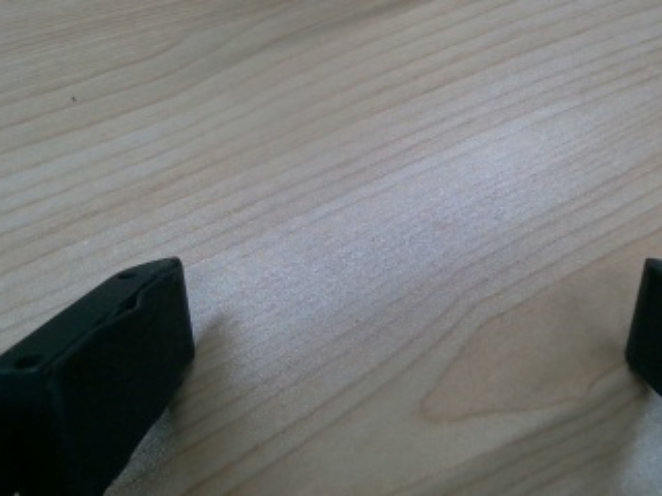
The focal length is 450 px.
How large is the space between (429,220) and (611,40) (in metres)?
0.09

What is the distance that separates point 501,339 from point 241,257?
63 mm

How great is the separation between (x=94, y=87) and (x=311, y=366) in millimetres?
106

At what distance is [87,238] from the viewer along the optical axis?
0.378 feet

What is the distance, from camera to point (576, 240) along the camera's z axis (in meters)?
0.11

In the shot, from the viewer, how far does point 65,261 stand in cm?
11.3

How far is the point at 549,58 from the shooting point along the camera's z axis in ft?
0.43

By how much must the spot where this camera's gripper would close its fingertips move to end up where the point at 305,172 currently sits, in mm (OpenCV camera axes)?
(-25, -27, 7)

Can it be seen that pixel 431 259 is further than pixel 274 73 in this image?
No

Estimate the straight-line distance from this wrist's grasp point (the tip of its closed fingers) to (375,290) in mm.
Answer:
12

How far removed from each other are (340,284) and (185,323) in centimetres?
3.6

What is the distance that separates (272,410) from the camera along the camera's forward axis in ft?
0.31

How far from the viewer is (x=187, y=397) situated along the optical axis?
0.317 ft

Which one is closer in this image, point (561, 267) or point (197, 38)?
point (561, 267)

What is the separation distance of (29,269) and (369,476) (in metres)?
0.09

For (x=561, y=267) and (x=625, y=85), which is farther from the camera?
(x=625, y=85)

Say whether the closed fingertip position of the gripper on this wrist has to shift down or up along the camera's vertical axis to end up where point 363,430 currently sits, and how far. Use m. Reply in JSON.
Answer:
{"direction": "down", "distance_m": 0.030}

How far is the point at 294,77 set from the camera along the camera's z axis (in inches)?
5.30

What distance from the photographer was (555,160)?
0.382 ft

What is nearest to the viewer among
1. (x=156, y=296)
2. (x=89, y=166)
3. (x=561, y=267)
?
(x=156, y=296)

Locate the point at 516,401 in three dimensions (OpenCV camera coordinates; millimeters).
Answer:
(39, 32, 91)

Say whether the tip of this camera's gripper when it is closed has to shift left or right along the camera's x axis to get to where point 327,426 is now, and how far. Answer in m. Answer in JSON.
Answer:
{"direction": "left", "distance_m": 0.019}

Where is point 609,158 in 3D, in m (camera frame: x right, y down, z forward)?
(0.075, -0.024, 0.116)

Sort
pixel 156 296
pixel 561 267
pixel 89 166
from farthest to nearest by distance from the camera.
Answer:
1. pixel 89 166
2. pixel 561 267
3. pixel 156 296

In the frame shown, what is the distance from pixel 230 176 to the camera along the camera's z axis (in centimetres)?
12.0

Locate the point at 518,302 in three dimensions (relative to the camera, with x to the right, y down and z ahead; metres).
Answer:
(0.043, 0.013, 0.100)

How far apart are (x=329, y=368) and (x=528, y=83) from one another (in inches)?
3.95
